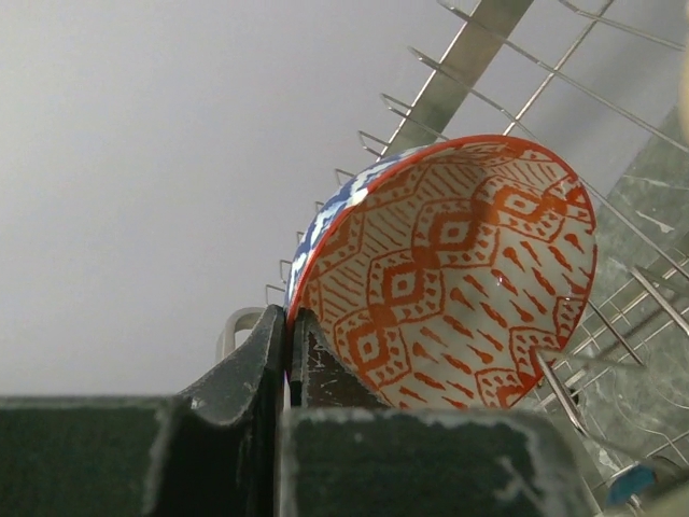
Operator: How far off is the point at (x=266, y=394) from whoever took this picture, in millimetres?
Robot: Around 79 millimetres
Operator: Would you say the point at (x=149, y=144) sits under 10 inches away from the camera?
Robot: No
